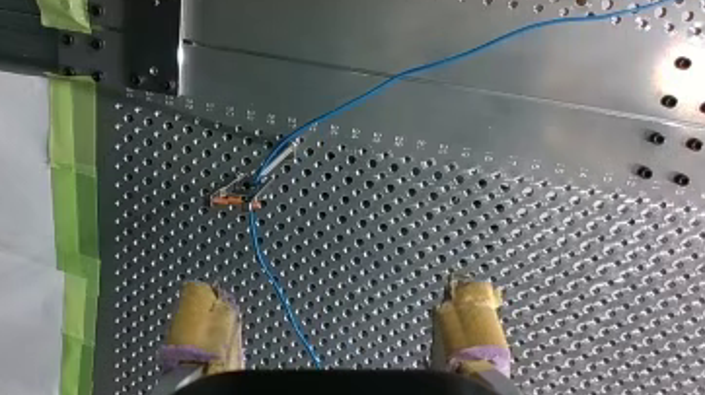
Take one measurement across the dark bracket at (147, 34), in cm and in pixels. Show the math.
Physical size ~ 5.3 cm
Edges: (123, 34), (178, 36)
Size in pixels = sqrt((178 - 123)**2 + (36 - 34)**2) = 55 px
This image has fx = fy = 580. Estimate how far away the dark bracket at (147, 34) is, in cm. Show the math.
Depth = focal length * physical size / size in pixels = 580 * 5.3 / 55 = 55.9 cm
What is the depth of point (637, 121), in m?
0.483
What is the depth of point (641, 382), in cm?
56.2
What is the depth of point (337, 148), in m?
0.539
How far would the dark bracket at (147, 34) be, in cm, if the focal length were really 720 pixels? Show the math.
Depth = focal length * physical size / size in pixels = 720 * 5.3 / 55 = 69.4 cm
